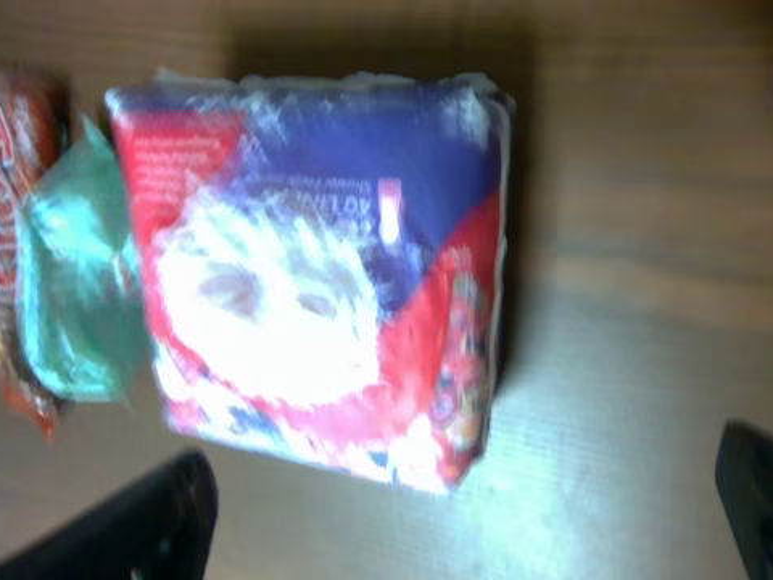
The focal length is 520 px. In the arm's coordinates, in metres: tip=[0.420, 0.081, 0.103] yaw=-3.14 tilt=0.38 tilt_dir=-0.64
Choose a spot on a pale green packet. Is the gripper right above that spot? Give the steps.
Pale green packet: pixel (79, 303)
Spot straight below the gripper: (538, 324)
Offset right in the picture ≈ -0.187 m
Offset up in the picture ≈ 0.001 m
Picture right, in the arm's axes = (cos(yaw), sin(yaw)) = (cos(-3.14), sin(-3.14)) = (-1.000, -0.002)
Picture up, in the arm's axes = (-sin(yaw), cos(yaw)) = (0.002, -1.000)
Move = offset right × picture right + offset up × picture up = -0.187 × (-1.000, -0.002) + 0.001 × (0.002, -1.000) = (0.187, -0.001) m
New position = tip + move = (0.420, 0.081) + (0.187, -0.001) = (0.607, 0.080) m
Length of the move = √(0.187² + (-0.001)²) = 0.187 m
Lined up (within 0.02 m)? 0.187 ≥ 0.02, so no
